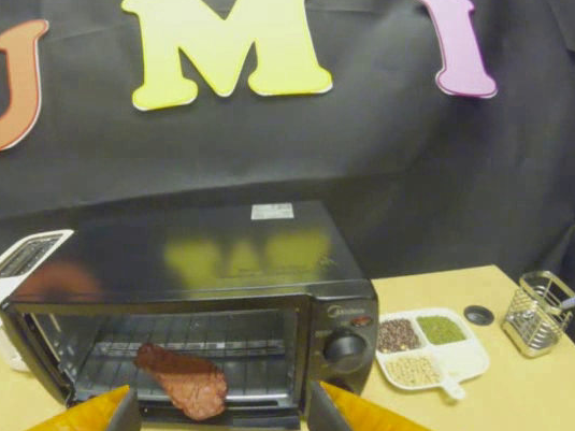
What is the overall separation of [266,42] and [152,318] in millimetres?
563

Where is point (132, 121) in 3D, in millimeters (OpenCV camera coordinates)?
(-265, -200, 554)

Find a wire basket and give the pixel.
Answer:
(536, 313)

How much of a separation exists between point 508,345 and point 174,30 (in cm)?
81.0

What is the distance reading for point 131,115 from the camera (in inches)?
21.69

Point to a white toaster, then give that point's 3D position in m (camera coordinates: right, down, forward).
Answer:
[17, 273], at (-0.352, 0.078, 0.348)

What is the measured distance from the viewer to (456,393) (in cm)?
32.1

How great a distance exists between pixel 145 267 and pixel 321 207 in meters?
0.225

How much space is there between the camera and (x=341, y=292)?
24.7cm

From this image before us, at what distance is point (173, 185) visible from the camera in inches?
23.39

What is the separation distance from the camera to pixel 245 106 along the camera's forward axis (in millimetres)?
583

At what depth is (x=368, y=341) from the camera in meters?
0.258

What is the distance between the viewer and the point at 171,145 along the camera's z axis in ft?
1.896

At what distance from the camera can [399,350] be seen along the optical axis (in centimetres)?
40.7

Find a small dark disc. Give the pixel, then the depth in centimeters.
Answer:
(479, 313), 48.2 centimeters

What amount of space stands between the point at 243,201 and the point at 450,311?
0.411 meters

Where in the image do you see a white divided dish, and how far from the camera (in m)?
(433,352), 0.395 m

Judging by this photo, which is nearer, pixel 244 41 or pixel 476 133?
pixel 244 41

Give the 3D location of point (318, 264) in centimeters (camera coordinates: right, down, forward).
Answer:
(2.7, 4.6, 28.6)

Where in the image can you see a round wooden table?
[559, 425]

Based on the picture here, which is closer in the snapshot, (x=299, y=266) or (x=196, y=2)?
(x=299, y=266)

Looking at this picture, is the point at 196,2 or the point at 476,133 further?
the point at 476,133

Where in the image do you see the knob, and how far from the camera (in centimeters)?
(344, 347), 25.2 centimeters
